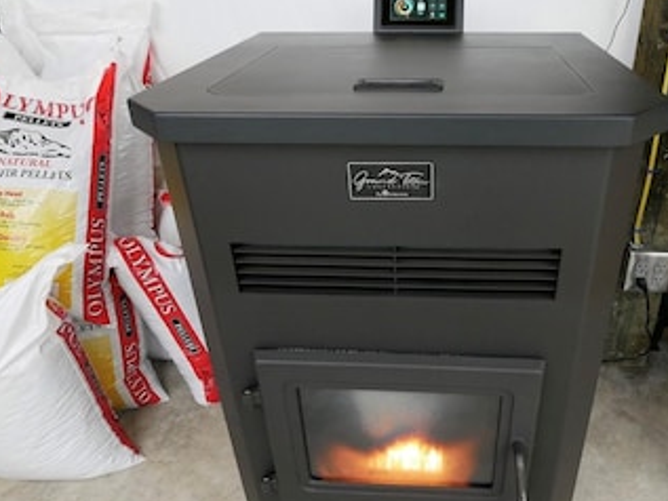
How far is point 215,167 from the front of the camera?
24.6 inches

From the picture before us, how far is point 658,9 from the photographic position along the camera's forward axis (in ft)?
3.28

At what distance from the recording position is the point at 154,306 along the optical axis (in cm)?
124

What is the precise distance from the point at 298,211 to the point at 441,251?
16 centimetres

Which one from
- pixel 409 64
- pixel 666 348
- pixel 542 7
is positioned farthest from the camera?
pixel 666 348

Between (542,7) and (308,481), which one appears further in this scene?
(542,7)

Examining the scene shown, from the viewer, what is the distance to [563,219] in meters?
0.58

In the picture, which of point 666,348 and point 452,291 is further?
point 666,348

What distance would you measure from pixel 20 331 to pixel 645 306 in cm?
123

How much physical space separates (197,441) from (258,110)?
883 mm

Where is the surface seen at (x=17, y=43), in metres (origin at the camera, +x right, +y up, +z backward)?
(-0.60, 0.40, -1.27)

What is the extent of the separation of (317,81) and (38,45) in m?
0.82

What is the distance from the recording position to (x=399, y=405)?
774mm

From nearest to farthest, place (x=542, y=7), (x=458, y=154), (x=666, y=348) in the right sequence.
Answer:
(x=458, y=154) → (x=542, y=7) → (x=666, y=348)

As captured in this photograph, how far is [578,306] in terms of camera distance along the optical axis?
620mm

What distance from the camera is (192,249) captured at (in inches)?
26.9

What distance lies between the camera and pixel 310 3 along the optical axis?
3.91 ft

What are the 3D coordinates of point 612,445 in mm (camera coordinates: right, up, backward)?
(567, -396, -1136)

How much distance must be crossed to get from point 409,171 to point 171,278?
2.53 feet

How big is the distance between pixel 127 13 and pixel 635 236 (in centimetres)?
112

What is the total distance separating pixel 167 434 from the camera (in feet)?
4.24

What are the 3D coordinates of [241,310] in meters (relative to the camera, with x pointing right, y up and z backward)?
(-0.10, -0.07, -0.70)
